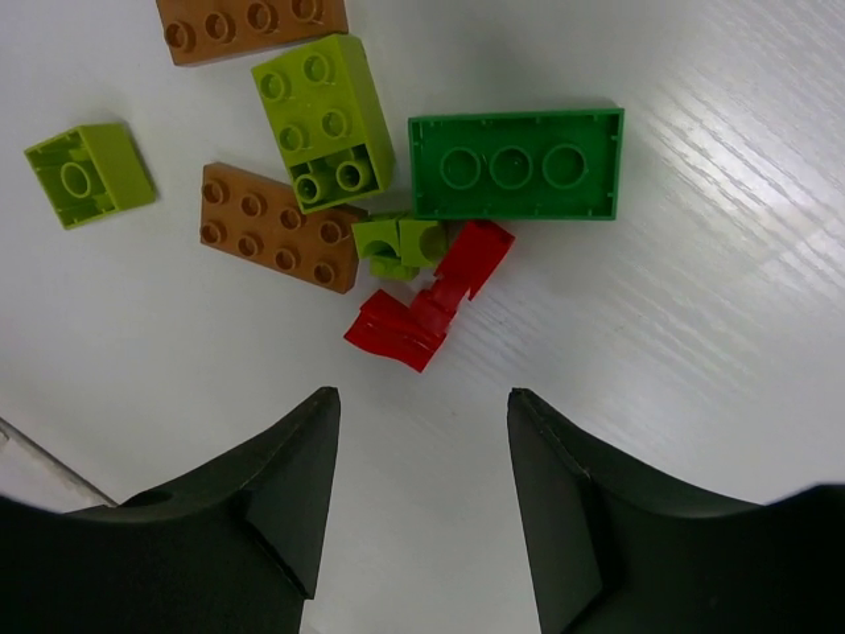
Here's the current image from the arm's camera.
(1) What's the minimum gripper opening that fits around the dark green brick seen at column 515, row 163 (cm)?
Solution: Best guess: 3.1 centimeters.
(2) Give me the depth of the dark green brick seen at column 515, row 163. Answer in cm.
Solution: Roughly 15.9 centimeters from the viewpoint.
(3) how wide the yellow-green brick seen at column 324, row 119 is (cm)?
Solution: Something like 3.4 centimeters.
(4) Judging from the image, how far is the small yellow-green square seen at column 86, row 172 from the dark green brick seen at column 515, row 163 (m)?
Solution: About 0.157 meters, straight-line.
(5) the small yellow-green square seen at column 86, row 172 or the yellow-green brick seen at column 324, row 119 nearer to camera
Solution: It looks like the yellow-green brick is nearer.
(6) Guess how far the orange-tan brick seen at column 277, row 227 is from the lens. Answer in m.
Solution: The camera is 0.191 meters from the orange-tan brick seen at column 277, row 227.
